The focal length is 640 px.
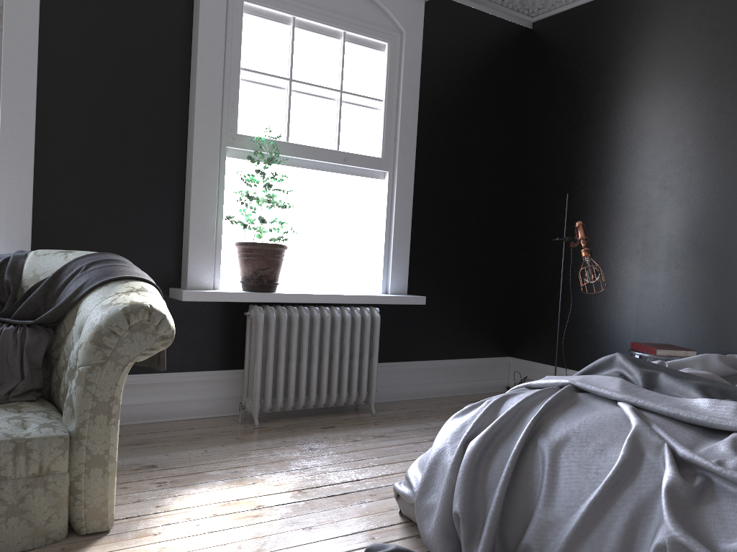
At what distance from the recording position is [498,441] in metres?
2.48

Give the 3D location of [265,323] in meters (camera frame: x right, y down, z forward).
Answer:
(-0.71, 0.24, 4.44)

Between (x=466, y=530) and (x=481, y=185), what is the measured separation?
4053mm

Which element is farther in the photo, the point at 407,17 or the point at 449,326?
the point at 449,326

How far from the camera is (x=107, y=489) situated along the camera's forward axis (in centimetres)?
258

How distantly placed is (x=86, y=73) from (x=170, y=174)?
0.78 m

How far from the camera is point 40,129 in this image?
3850mm

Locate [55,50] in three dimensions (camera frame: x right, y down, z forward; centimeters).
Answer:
(-190, -144, 386)

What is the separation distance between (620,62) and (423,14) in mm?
1668

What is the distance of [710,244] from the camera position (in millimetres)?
4593

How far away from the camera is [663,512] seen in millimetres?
1835

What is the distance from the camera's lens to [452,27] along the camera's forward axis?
553 centimetres

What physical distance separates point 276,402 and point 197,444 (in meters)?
0.72

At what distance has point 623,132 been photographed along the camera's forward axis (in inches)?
205

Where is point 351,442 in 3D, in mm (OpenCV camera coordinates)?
(-109, 989, 4100)

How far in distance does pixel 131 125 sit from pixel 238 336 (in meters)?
1.61

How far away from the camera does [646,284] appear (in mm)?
4999

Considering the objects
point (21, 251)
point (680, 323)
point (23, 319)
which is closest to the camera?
point (23, 319)

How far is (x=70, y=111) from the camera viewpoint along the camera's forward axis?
3933 millimetres

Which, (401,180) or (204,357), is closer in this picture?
(204,357)

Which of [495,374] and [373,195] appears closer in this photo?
[373,195]

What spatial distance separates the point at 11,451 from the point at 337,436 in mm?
2178

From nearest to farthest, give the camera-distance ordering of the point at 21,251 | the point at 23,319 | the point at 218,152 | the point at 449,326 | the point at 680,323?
the point at 23,319, the point at 21,251, the point at 218,152, the point at 680,323, the point at 449,326
